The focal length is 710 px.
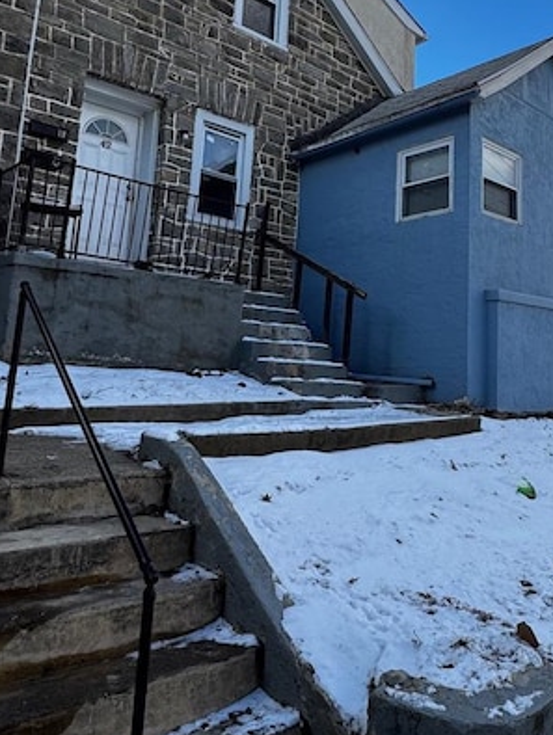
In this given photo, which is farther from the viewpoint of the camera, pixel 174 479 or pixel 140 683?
pixel 174 479

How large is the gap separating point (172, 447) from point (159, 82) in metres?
6.77

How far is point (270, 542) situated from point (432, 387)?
5.47 m

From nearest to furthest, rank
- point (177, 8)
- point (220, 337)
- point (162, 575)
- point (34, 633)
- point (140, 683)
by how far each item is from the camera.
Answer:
point (140, 683) → point (34, 633) → point (162, 575) → point (220, 337) → point (177, 8)

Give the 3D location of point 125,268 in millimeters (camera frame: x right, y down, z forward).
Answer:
(-1537, -1106, 7842)

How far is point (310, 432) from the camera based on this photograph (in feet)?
18.8

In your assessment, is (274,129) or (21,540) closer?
(21,540)

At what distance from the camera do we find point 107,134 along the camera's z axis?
9.50 metres

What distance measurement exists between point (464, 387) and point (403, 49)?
11012mm

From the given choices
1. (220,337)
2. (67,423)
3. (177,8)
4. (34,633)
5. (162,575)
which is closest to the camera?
(34,633)

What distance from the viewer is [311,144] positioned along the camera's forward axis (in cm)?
1075

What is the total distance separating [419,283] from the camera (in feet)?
30.8

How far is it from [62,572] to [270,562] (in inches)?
38.1

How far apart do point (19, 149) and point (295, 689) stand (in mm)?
7299

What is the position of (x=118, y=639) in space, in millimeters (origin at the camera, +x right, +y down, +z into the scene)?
(-616, 1093, 3307)

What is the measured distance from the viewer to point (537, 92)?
10076 mm

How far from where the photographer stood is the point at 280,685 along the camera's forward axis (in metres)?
3.25

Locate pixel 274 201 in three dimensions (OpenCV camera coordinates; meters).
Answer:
(0.01, -2.60, 10.85)

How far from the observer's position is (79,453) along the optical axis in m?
4.71

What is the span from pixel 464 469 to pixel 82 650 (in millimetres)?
3477

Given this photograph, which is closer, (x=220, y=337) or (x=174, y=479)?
(x=174, y=479)

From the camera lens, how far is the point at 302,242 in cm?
1107

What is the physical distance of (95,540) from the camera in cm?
363
